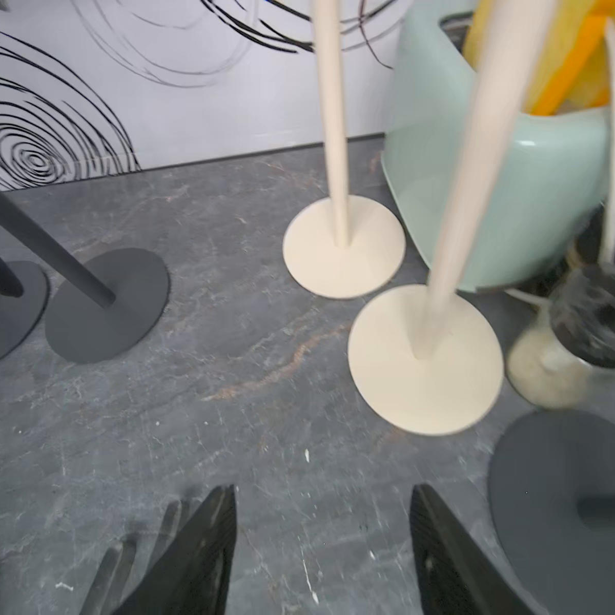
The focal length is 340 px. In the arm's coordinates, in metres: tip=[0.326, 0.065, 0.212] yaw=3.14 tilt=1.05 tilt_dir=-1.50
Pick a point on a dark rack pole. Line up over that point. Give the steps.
Dark rack pole: pixel (72, 270)
Going straight down, the gripper lands at: (357, 531)
Gap right in the picture ≈ -0.264 m
Gap up in the picture ≈ 0.200 m
Picture right, in the arm's axes = (cos(yaw), sin(yaw)) = (cos(3.14), sin(3.14)) = (-1.000, 0.002)
Picture up, in the arm's axes = (-sin(yaw), cos(yaw)) = (-0.002, -1.000)
Move = gap right × picture right + gap up × picture up = -0.264 × (-1.000, 0.002) + 0.200 × (-0.002, -1.000) = (0.264, -0.201) m
Target = tip + move = (0.326, 0.065) + (0.264, -0.201) = (0.590, -0.136) m
Length of the move = √(0.264² + (-0.201)²) = 0.332 m
Lined up before the move (within 0.02 m)? 0.332 ≥ 0.02, so no
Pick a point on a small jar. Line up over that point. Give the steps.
Small jar: pixel (570, 355)
Going straight down, the gripper lands at: (357, 531)
Gap right in the picture ≈ 0.150 m
Gap up in the picture ≈ 0.091 m
Picture right, in the arm's axes = (cos(yaw), sin(yaw)) = (cos(3.14), sin(3.14)) = (-1.000, 0.002)
Picture up, in the arm's axes = (-sin(yaw), cos(yaw)) = (-0.002, -1.000)
Move = gap right × picture right + gap up × picture up = 0.150 × (-1.000, 0.002) + 0.091 × (-0.002, -1.000) = (-0.150, -0.091) m
Target = tip + move = (0.326, 0.065) + (-0.150, -0.091) = (0.176, -0.026) m
Length of the move = √((-0.150)² + (-0.091)²) = 0.175 m
Lined up before the move (within 0.02 m)? 0.175 ≥ 0.02, so no
